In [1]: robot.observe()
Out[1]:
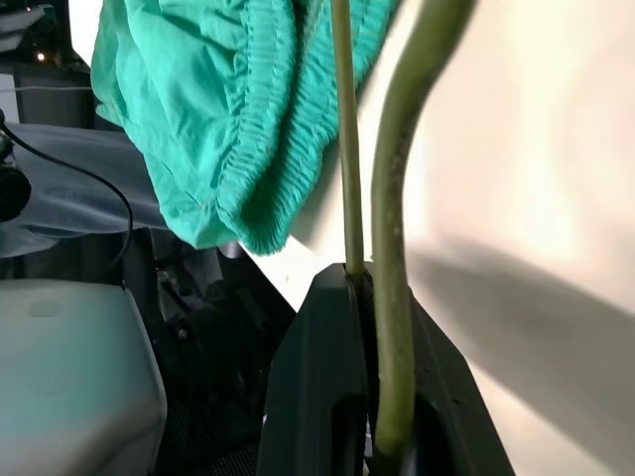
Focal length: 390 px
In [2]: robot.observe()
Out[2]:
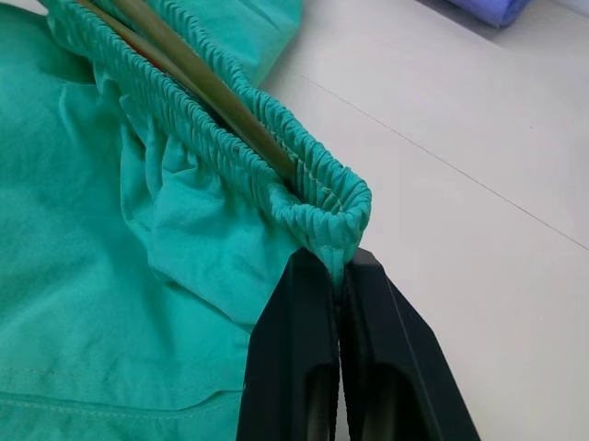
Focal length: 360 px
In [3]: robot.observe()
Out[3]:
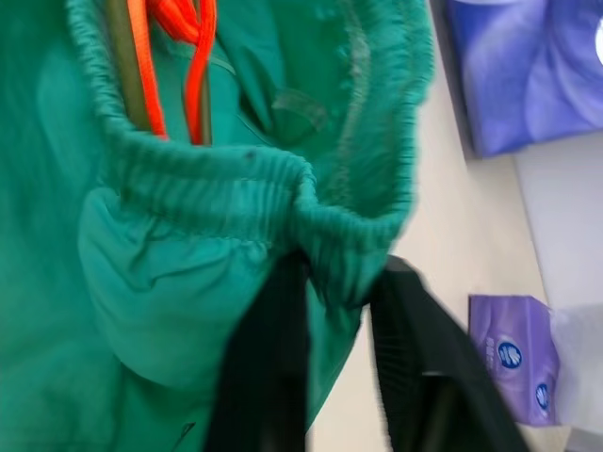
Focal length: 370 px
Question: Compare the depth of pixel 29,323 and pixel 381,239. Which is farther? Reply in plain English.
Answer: Probably pixel 29,323.

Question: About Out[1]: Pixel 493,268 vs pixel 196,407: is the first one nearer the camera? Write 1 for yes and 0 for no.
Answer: 1

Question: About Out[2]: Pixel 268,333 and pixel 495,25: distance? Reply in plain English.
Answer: About 46.3 cm, straight-line.

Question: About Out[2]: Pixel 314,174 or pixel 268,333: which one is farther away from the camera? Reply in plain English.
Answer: Pixel 314,174 is more distant.

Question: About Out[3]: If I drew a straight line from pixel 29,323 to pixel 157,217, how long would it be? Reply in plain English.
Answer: 6.7 cm

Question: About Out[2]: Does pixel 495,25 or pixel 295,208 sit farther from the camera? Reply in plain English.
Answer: The more distant is pixel 495,25.

